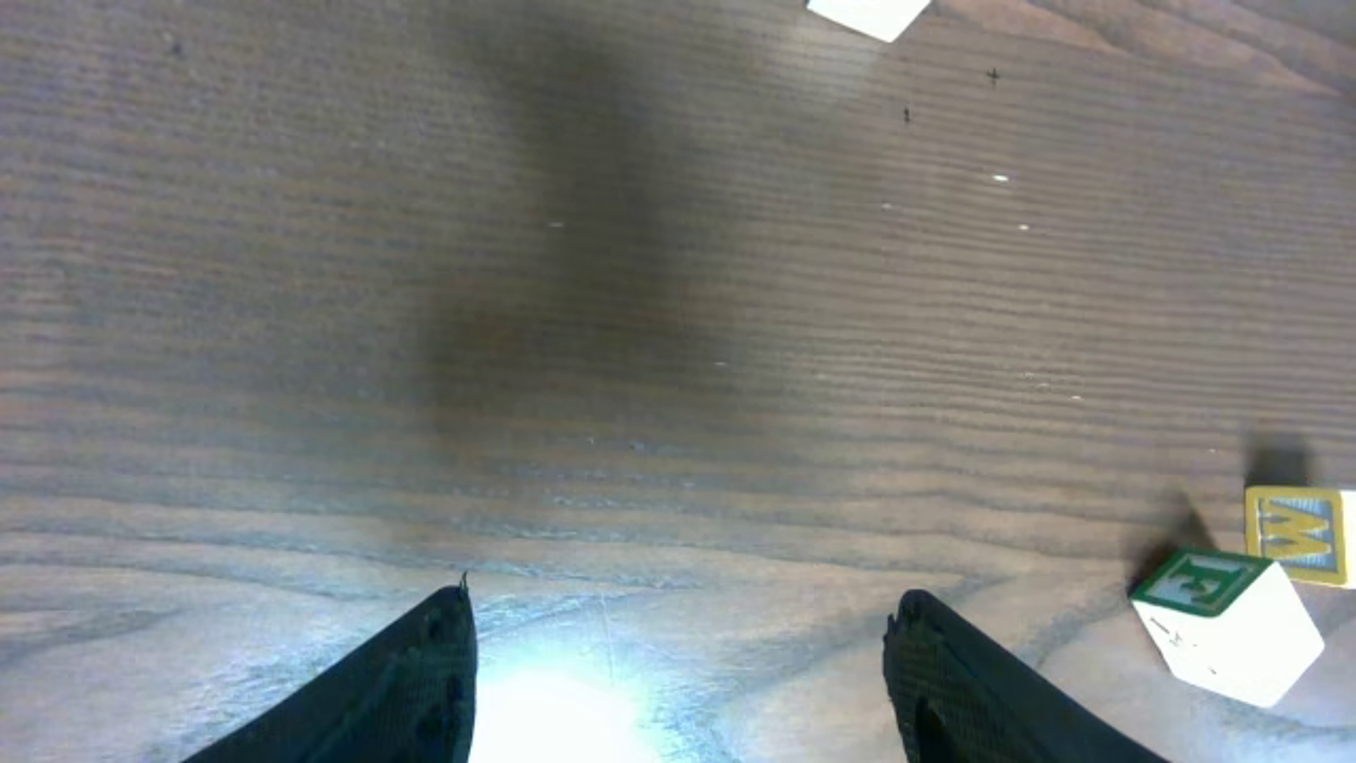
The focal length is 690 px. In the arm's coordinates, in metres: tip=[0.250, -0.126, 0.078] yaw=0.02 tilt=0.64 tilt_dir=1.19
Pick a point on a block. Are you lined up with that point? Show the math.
Block: at (1232, 628)
Where the gripper would land if lowered straight down: (586, 552)
Error right in the picture ≈ 0.178 m
Error up in the picture ≈ -0.023 m
Picture right, in the arm's axes = (cos(yaw), sin(yaw)) = (cos(0.02), sin(0.02)) = (1.000, 0.020)
Picture up, in the arm's axes = (-sin(yaw), cos(yaw)) = (-0.020, 1.000)
Move = error right · picture right + error up · picture up = 0.178 · (1.000, 0.020) + (-0.023) · (-0.020, 1.000) = (0.178, -0.019) m
Goal = tip + move = (0.250, -0.126) + (0.178, -0.019) = (0.428, -0.145) m
Length of the move = √(0.178² + (-0.019)²) = 0.179 m
Lined up (within 0.02 m)? 0.179 ≥ 0.02, so no
